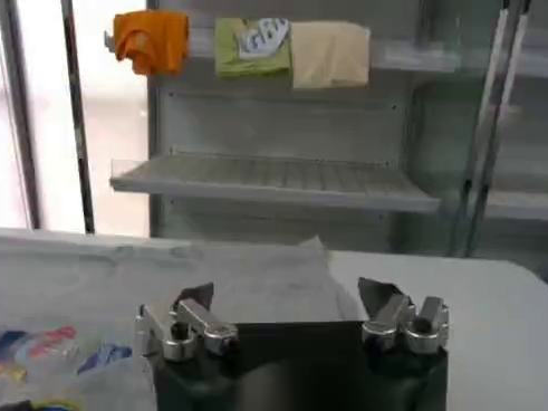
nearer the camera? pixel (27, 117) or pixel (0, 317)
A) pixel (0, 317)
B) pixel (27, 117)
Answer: A) pixel (0, 317)
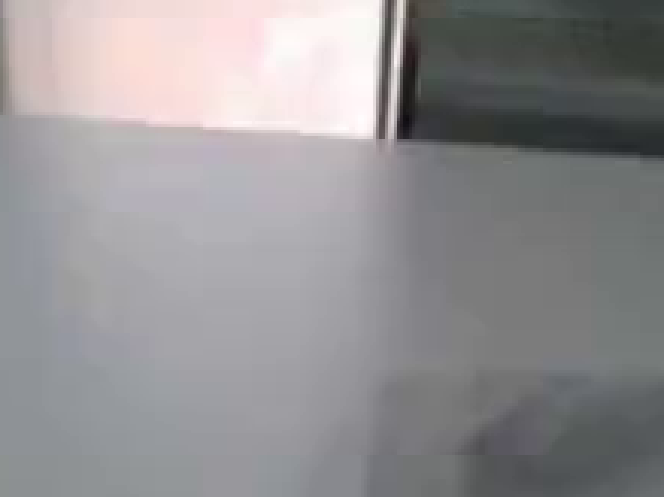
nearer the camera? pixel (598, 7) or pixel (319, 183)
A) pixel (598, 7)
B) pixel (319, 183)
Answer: B) pixel (319, 183)
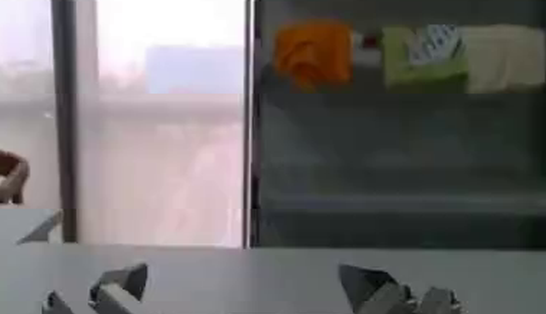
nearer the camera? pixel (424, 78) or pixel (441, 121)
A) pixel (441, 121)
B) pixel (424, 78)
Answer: B) pixel (424, 78)
